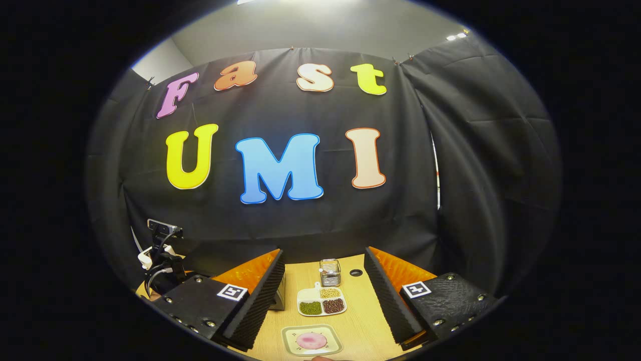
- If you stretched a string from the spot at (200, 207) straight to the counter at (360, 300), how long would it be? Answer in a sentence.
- The real-world distance between the spot at (200, 207) and the counter at (360, 300) is approximately 768 millimetres.
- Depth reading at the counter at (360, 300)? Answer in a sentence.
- The picture puts the counter at (360, 300) at a depth of 394 millimetres.
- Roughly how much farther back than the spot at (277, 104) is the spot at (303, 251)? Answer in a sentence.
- The difference in camera distance, the spot at (303, 251) minus the spot at (277, 104), is 97 millimetres.
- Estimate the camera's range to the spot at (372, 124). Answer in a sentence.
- Judging by eye, the spot at (372, 124) is 633 millimetres from the camera.
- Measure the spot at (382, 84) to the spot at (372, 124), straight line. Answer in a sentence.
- The estimated distance from the spot at (372, 124) to the spot at (382, 84) is 289 millimetres.
